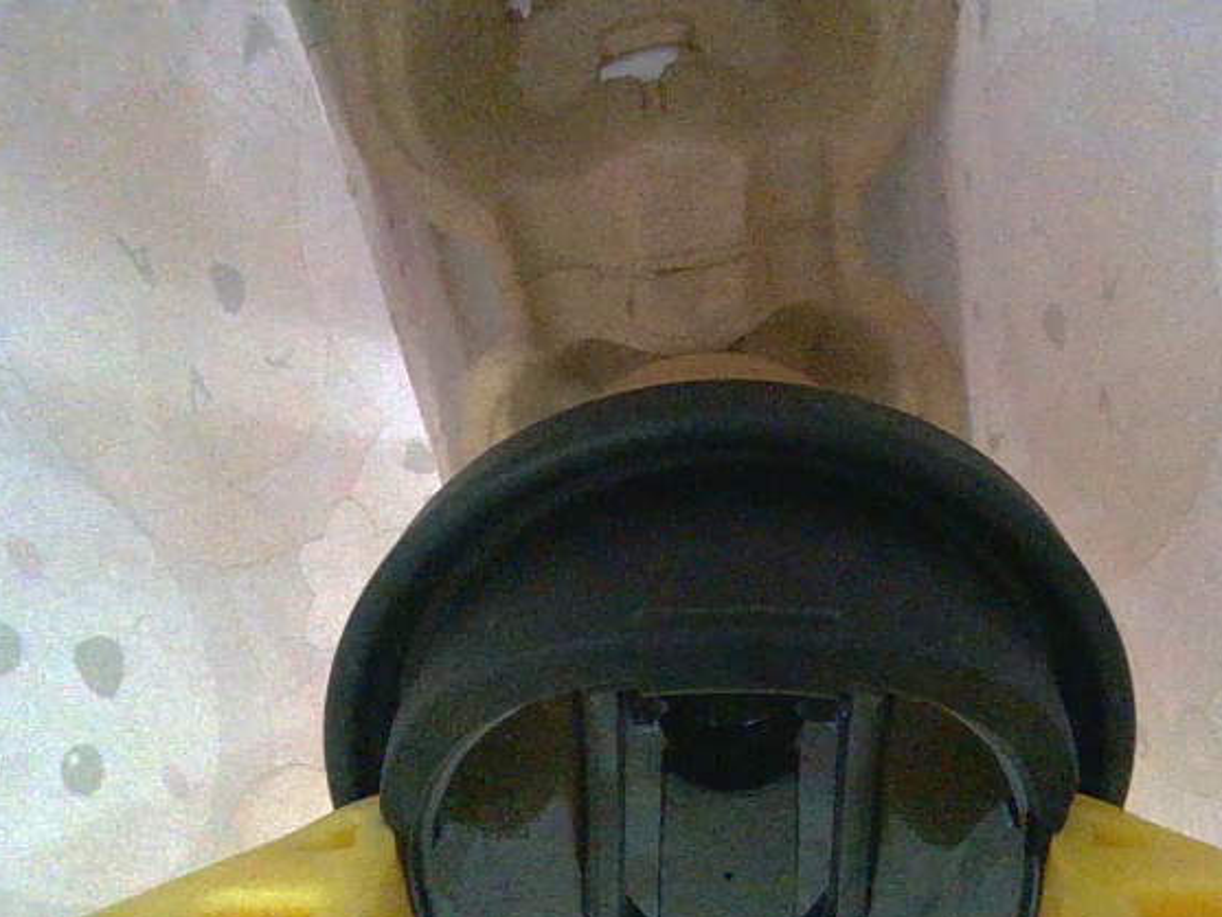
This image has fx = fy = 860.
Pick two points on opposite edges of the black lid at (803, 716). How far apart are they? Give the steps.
True size ~ 8.3 cm
Opposite edges: (327, 716), (1130, 716)
Size in pixels = 1130 - 327 = 803 px
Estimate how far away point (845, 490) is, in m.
0.083
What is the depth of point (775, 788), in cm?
7.6
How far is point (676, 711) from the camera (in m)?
0.074
